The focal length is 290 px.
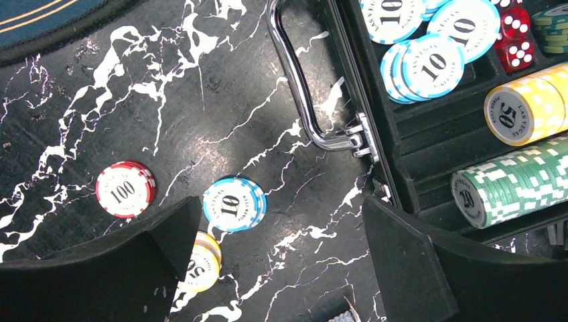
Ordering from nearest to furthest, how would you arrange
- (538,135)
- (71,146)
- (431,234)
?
(431,234) → (538,135) → (71,146)

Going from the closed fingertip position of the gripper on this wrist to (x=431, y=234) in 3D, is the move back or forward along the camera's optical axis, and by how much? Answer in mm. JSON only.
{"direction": "back", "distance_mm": 60}

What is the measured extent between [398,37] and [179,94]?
154 mm

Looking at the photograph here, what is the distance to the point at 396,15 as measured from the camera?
180 millimetres

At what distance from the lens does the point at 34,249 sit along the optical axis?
0.750ft

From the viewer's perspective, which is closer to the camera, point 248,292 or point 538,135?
point 538,135

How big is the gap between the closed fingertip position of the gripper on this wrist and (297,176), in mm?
71

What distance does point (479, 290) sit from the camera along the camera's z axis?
2.38 inches

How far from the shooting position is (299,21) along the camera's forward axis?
0.199m

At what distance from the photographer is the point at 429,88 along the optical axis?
186 mm

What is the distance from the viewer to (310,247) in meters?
0.228

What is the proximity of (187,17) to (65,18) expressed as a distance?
82 mm

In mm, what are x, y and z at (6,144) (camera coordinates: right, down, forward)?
(-207, -14, 214)

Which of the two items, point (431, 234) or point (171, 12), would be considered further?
point (171, 12)

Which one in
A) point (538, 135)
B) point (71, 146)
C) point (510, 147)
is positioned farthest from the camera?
point (71, 146)

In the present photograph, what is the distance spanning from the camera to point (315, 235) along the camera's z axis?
22.7 centimetres

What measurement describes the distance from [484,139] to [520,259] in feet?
0.553

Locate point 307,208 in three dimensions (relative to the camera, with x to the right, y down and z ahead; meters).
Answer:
(0.018, 0.034, 0.223)

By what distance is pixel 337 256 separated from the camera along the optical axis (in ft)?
0.754

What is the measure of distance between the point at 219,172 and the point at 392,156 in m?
0.122

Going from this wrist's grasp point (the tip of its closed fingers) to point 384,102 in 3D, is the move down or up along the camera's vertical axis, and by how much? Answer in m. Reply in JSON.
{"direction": "up", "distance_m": 0.054}

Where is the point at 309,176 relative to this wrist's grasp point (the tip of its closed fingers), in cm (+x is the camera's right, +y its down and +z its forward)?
(2.0, -0.9, 6.9)

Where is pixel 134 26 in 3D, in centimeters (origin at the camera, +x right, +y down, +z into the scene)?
(-10.4, -9.5, 20.0)

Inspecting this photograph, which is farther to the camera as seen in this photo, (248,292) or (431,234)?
(248,292)

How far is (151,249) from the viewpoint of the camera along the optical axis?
9.5 cm

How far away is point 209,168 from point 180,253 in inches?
4.05

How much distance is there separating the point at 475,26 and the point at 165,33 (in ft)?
0.663
